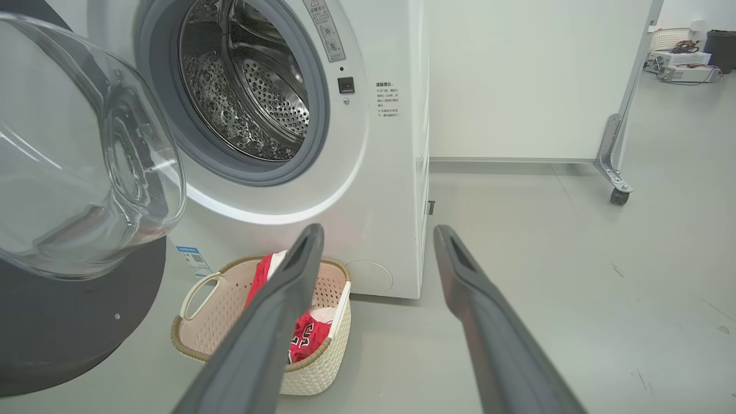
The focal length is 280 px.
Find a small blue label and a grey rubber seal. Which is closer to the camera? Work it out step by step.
Small blue label: pixel (192, 260), depth ≈ 67.7 cm
Grey rubber seal: pixel (322, 115), depth ≈ 41.5 cm
Compare the depths: 41.5 < 67.7
Closer to the camera: grey rubber seal
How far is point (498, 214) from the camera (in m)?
0.84
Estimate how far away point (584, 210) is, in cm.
80.1
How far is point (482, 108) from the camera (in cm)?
88.3
